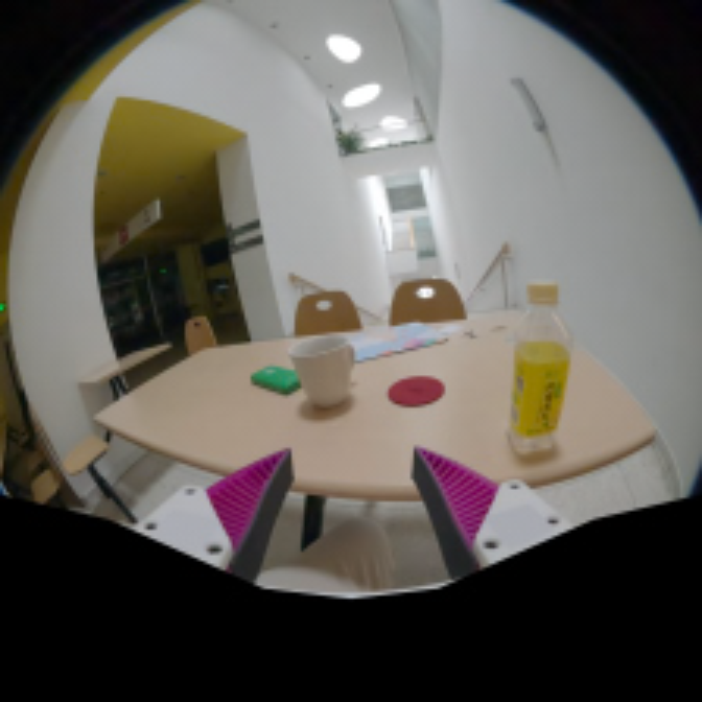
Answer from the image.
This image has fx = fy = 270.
[request] Camera distance of the red round coaster? Answer in centimeters. Reply in plain English.
[reply] Approximately 41.7 centimetres.
[request] Judging by the image, how wide do you think the white mug is? Answer in centimeters. Reply in plain English.
[reply] 7.8 centimetres or so.
[request] Give the depth of the white mug relative to the camera. Answer in centimeters. Reply in plain English.
[reply] Somewhere near 38.1 centimetres.
